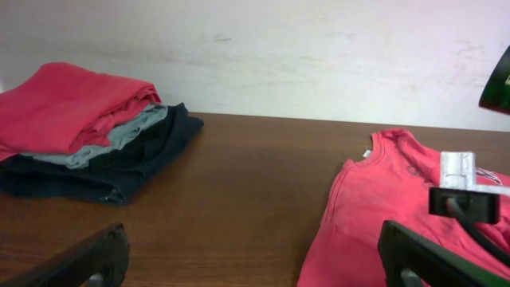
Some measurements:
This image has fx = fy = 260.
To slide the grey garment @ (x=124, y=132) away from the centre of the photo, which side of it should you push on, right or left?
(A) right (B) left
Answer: A
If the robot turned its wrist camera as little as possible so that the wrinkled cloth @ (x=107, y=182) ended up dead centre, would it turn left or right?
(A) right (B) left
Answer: B
